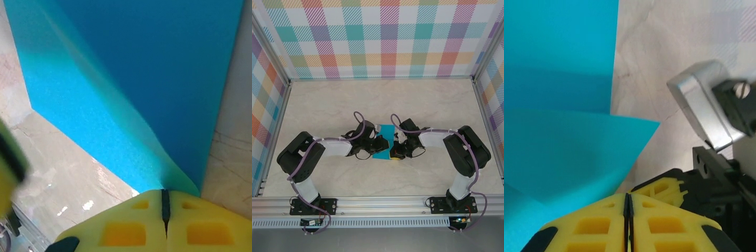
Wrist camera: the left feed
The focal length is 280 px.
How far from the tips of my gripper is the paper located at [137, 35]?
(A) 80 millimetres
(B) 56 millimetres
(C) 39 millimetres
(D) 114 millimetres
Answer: B
